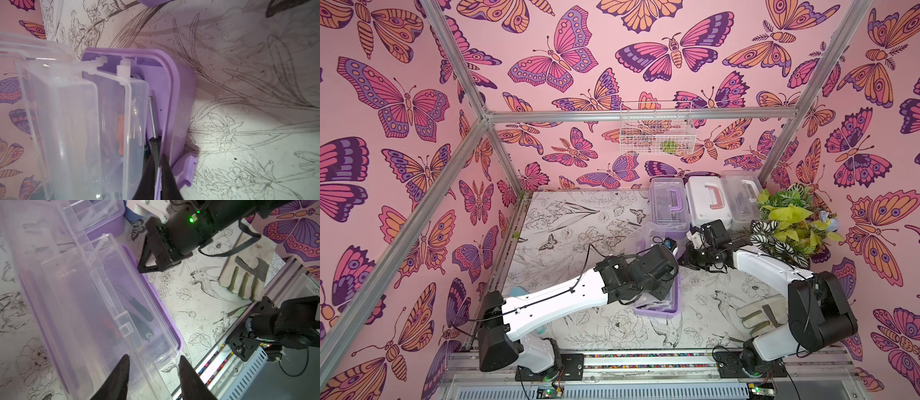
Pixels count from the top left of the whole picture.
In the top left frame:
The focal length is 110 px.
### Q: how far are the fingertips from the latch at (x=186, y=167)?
I'd put it at 7.4 centimeters.

